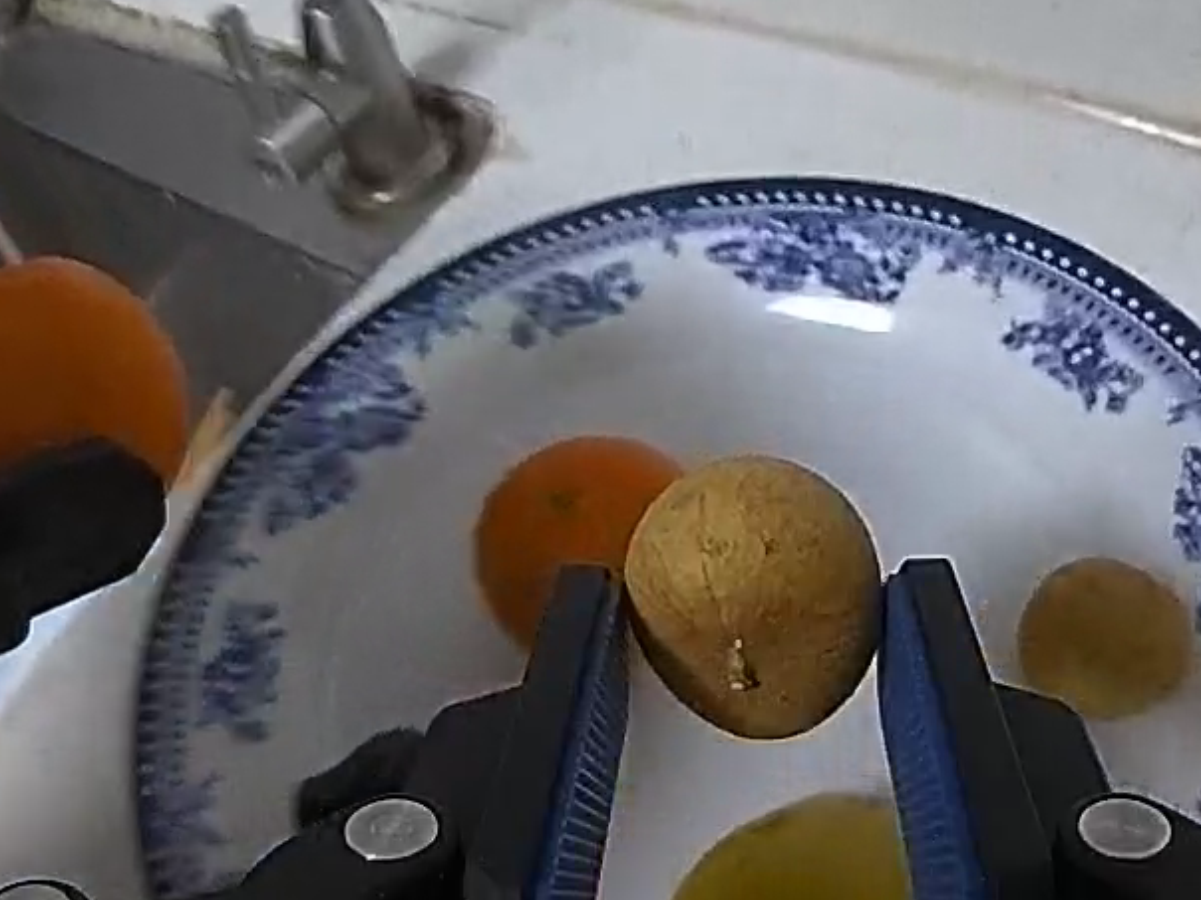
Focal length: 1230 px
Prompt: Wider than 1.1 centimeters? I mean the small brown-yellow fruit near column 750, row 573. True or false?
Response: true

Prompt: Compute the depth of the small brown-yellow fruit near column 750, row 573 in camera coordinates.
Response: Around 10.8 centimeters.

